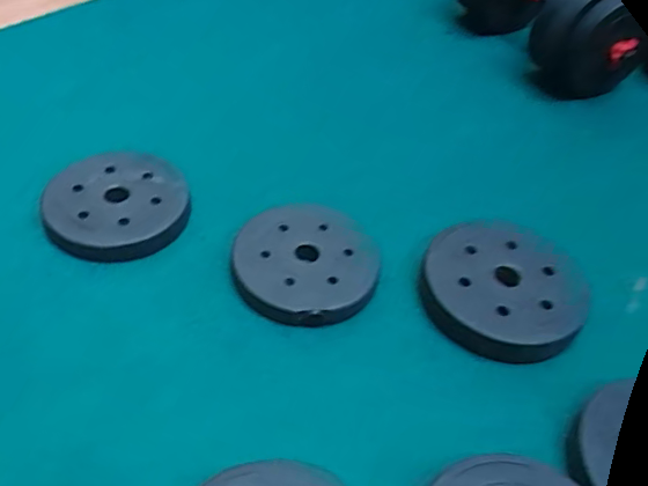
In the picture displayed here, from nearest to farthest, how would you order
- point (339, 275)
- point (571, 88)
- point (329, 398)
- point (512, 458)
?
point (512, 458) → point (329, 398) → point (339, 275) → point (571, 88)

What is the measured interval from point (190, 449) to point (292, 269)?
0.23 metres

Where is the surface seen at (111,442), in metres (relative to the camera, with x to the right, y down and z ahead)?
(-0.201, 0.189, 0.610)

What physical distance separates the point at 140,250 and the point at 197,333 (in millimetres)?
137

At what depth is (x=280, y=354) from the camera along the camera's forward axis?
69.2 cm

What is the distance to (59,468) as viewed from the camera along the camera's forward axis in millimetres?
591

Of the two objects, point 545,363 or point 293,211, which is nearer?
point 545,363

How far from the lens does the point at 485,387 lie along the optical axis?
26.91 inches

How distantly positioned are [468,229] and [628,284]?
0.23 metres

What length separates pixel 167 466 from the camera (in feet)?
1.96

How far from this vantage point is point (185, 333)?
69.4cm

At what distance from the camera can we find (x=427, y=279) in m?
0.75

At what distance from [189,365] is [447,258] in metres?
0.33

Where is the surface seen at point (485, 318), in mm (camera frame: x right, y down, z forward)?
(181, 85, 721)

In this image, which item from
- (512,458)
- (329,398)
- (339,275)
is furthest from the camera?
(339,275)

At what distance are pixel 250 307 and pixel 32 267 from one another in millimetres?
262

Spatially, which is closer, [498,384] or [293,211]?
[498,384]

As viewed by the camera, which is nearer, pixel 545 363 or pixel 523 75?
pixel 545 363

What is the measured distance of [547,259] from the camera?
31.55 inches

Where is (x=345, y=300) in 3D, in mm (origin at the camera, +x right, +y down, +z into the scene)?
(24, 64, 719)

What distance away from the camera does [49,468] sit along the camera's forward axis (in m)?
0.59

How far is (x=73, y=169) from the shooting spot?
32.15 inches

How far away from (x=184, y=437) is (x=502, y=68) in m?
0.97
